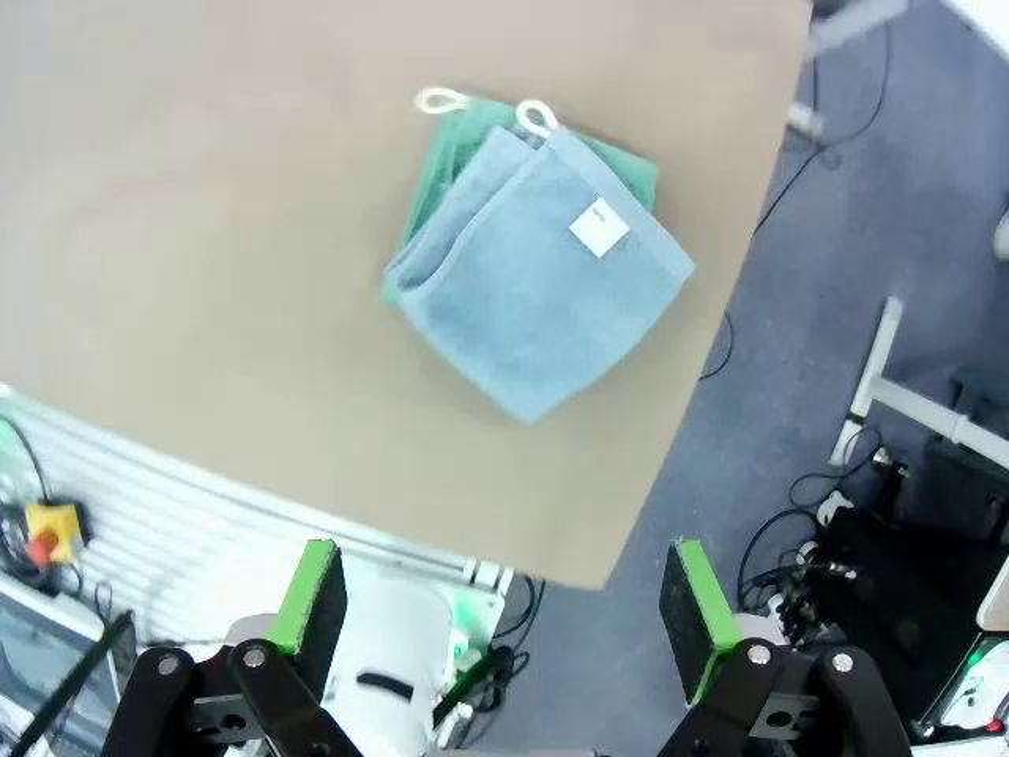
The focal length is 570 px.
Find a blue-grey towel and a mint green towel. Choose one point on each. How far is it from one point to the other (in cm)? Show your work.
Blue-grey towel: pixel (544, 276), depth ≈ 41.7 cm
Mint green towel: pixel (459, 150), depth ≈ 40.0 cm
Gap in the image plane ≈ 11.4 cm
Depth gap = 41.7 - 40.0 = 1.7 cm
Total distance = √(gap in the image plane² + depth gap²) = √(11.4² + 1.7²) = 11.5 cm
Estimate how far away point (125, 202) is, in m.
0.415
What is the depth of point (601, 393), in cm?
47.6
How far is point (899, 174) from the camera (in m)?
1.249
